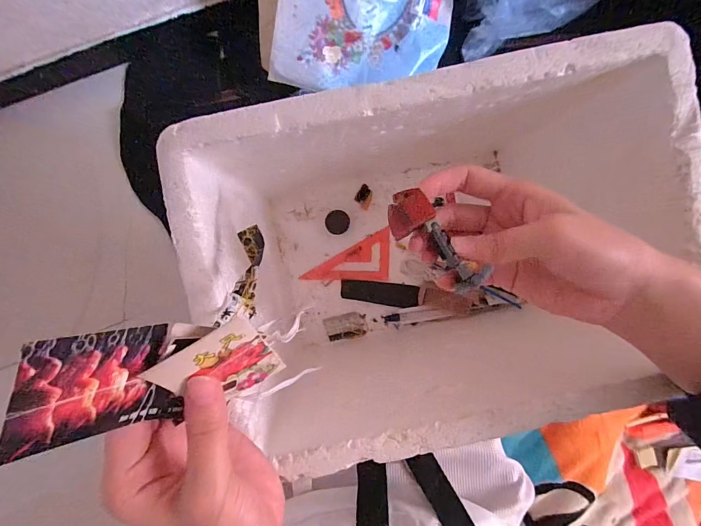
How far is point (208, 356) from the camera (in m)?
0.165
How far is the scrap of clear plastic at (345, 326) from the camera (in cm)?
45.7
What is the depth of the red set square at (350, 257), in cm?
45.3
